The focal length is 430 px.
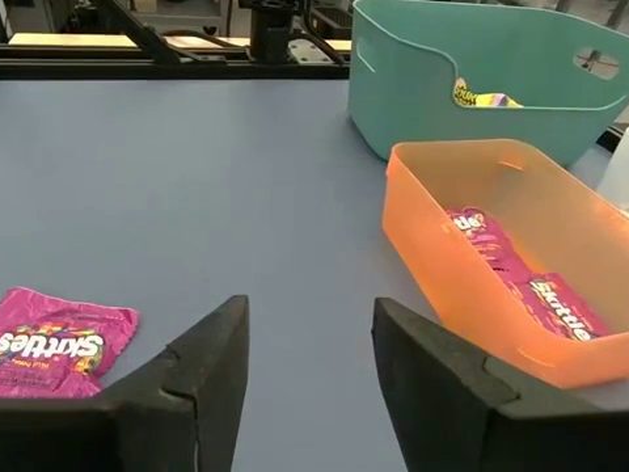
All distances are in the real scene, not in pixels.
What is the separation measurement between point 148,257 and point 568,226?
0.301 metres

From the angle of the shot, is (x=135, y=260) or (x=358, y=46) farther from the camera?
(x=358, y=46)

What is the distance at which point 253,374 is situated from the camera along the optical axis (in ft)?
0.774

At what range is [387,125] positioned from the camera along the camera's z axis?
1.349ft

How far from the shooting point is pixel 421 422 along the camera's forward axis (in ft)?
0.266

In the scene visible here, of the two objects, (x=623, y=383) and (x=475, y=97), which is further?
(x=475, y=97)

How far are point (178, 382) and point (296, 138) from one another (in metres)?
0.408

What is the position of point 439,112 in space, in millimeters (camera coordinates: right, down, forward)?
(106, -106, 376)

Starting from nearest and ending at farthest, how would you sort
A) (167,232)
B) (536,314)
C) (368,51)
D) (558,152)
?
1. (536,314)
2. (167,232)
3. (368,51)
4. (558,152)

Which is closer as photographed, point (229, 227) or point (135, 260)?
point (135, 260)

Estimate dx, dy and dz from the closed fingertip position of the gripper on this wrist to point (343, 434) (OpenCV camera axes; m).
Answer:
(0.014, 0.082, 0.110)

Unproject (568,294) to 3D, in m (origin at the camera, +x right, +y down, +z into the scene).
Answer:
(0.176, 0.041, 0.313)

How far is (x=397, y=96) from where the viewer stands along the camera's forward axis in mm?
387

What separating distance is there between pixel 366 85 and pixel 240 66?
0.197 metres

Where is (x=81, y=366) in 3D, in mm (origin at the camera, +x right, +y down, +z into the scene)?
(-121, 68, 210)

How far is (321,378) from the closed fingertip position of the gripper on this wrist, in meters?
0.146

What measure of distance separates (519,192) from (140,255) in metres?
0.299

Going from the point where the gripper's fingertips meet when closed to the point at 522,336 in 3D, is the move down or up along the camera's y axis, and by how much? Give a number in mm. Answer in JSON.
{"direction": "down", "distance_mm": 29}

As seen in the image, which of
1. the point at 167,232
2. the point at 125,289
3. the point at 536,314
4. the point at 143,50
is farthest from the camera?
the point at 143,50

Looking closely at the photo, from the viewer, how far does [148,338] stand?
0.242 m

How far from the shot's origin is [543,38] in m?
0.526

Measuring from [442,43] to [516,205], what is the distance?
0.822ft

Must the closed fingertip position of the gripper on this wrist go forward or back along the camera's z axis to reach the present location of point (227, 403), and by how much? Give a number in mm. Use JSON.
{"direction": "back", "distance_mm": 35}

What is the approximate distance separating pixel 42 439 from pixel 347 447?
20.6 centimetres

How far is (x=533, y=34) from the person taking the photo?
1.728 ft

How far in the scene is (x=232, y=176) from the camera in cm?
38.0

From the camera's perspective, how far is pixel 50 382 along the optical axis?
0.203 metres
